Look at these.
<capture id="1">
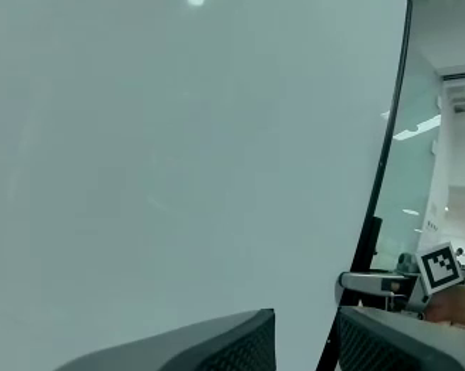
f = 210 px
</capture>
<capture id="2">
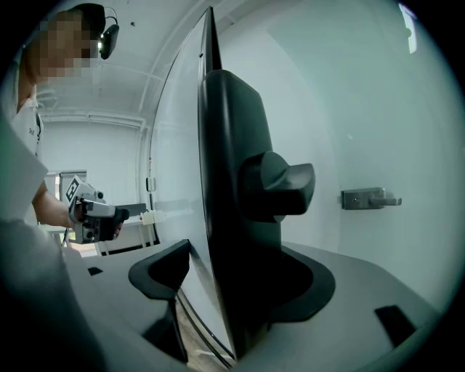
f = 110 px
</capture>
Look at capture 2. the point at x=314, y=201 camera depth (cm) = 39
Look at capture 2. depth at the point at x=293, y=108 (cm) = 42
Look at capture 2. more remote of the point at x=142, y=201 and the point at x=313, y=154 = point at x=142, y=201
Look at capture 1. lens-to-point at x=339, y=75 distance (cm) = 27
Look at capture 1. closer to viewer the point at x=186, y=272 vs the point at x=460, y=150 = point at x=186, y=272
